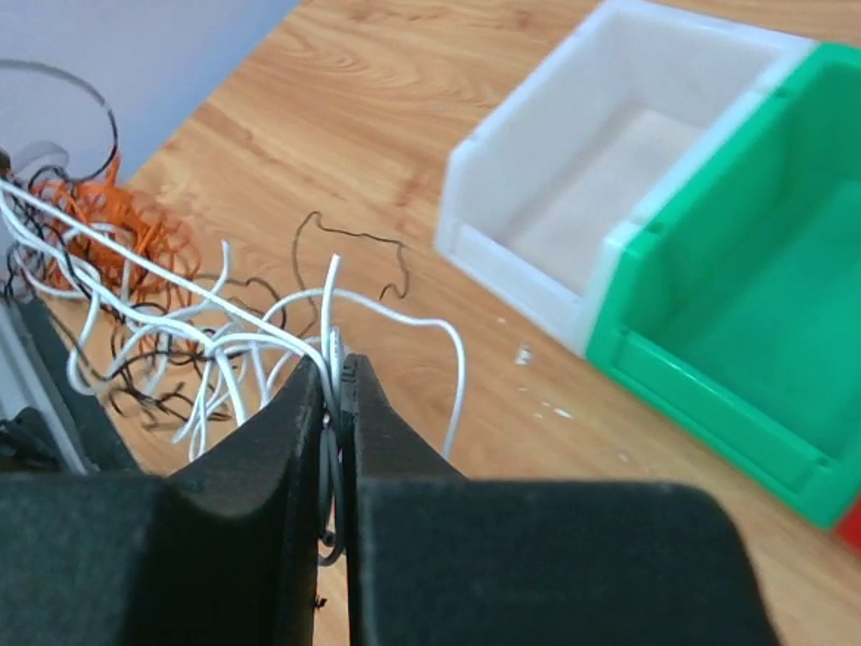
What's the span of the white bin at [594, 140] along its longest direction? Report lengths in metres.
0.185 metres
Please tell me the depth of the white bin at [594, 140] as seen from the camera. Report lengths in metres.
0.419 metres
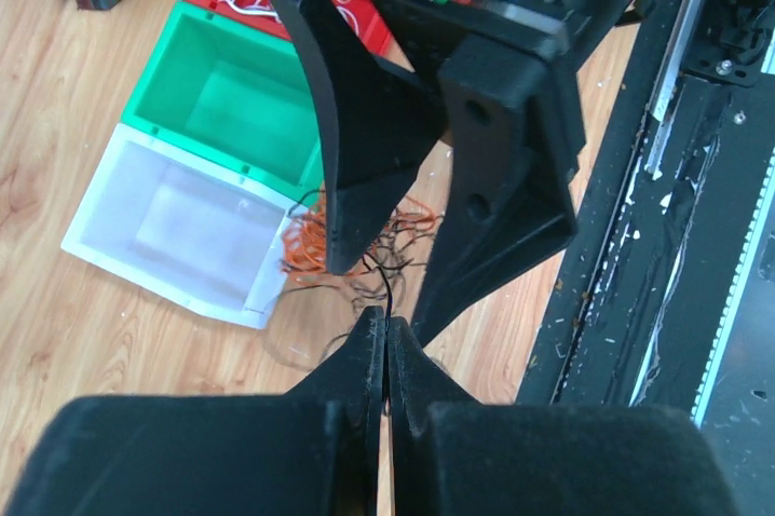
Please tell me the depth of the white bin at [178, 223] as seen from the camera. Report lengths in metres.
0.472 metres
